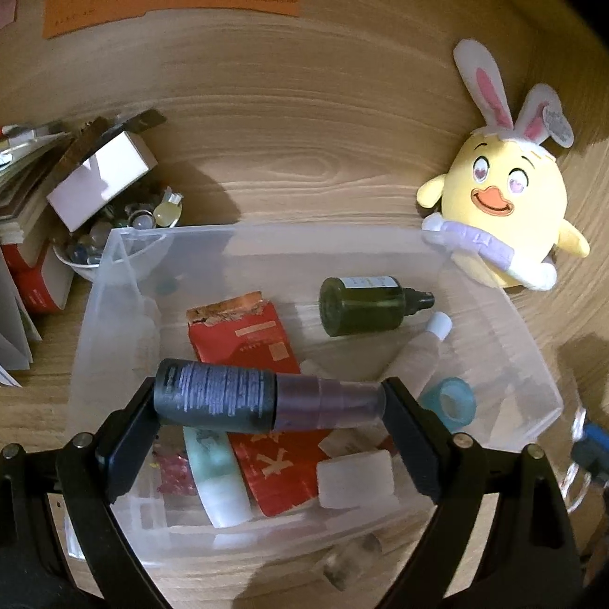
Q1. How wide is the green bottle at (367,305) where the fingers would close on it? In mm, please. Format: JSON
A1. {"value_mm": 39}

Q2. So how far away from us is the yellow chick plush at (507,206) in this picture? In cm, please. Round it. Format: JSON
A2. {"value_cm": 19}

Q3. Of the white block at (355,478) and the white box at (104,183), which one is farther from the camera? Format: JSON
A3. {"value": "white box"}

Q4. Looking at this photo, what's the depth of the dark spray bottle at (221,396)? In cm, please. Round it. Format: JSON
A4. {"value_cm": 9}

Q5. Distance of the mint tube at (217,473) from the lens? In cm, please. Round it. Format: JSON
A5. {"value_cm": 13}

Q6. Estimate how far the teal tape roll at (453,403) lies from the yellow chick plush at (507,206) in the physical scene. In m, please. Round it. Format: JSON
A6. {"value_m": 0.19}

